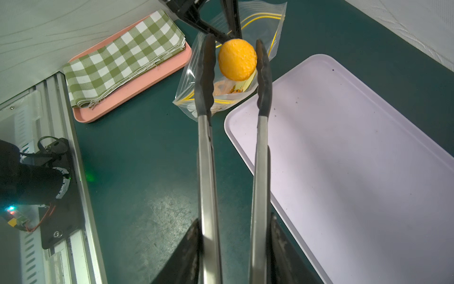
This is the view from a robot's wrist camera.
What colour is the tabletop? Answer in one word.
Green

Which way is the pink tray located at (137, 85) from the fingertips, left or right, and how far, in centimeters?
23.8 to the left

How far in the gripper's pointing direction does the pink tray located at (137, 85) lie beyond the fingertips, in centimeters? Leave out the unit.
33.9

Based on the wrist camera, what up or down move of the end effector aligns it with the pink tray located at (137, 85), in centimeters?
2.1 up

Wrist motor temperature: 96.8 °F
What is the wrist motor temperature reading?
96.8 °F

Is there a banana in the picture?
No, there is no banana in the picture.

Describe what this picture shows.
A gripper with two long fingers is over a dark green table near an orange ball-like object and a clear plastic bag, with a checked cloth on a pinkish tray to one side and a large pale tray to the other.

